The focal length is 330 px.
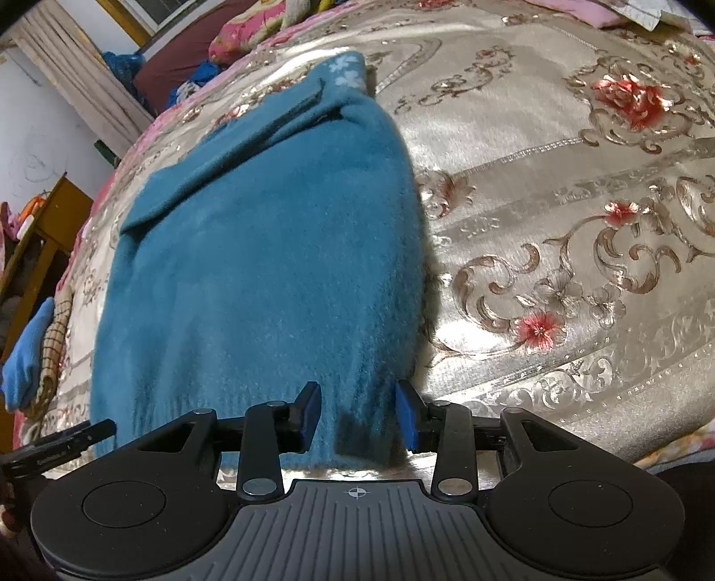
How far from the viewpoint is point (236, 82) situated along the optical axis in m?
0.65

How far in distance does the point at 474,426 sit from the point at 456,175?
198mm

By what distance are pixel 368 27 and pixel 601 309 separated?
0.70m

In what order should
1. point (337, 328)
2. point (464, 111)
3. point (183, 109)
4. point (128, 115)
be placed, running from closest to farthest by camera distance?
point (337, 328) < point (464, 111) < point (183, 109) < point (128, 115)

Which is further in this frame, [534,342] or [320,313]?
[320,313]

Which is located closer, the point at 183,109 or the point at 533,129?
the point at 533,129

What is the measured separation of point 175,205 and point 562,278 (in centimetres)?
42.7

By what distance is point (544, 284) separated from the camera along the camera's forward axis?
0.17m

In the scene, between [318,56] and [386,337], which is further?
[318,56]

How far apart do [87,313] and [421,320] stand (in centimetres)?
54.4

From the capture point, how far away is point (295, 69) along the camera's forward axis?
51.4cm

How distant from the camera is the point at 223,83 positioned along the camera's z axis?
76.5cm

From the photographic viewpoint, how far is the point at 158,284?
0.32m

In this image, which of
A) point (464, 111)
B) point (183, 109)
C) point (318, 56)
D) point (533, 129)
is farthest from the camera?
point (183, 109)

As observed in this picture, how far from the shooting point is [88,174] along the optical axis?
1686 mm

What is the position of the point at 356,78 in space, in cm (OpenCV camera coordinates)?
(-0.2, -25.9, 31.2)

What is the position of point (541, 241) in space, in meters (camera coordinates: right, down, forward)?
(0.109, -0.040, 0.176)

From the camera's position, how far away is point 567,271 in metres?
0.16

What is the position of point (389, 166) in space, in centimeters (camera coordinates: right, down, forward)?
(2.3, -10.5, 23.2)

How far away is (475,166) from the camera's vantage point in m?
0.22

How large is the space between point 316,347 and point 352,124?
21.1 centimetres

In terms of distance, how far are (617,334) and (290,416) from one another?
161mm

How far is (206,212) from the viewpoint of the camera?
0.33 meters
